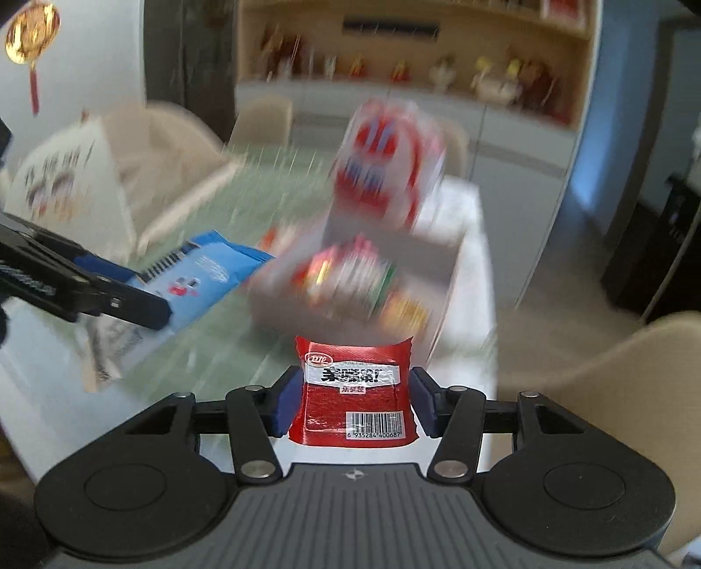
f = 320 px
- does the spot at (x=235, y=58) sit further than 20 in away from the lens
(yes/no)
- Yes
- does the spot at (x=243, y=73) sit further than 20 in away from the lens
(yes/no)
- Yes
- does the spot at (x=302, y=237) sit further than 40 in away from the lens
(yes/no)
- No
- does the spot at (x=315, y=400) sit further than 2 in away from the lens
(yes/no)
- Yes
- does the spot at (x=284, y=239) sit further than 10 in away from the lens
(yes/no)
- Yes
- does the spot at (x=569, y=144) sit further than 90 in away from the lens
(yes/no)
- No
